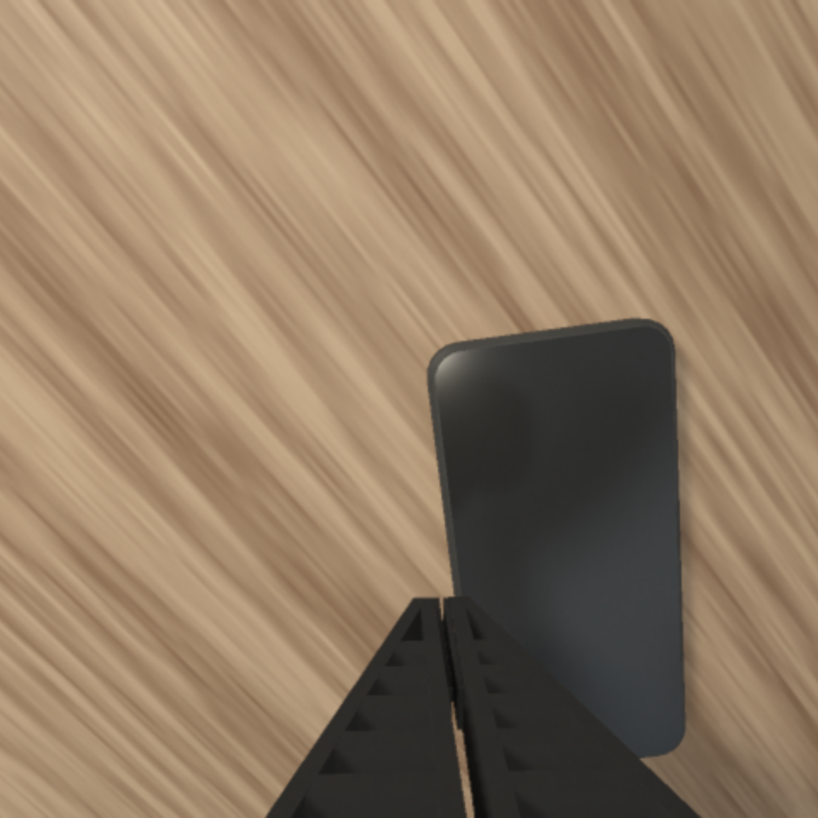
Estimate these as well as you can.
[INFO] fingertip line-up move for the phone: 40 mm to the right, 15 mm up
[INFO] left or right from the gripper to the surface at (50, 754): left
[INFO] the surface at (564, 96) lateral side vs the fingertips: right
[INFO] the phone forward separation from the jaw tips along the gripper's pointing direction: 28 mm
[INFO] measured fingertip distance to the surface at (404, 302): 82 mm
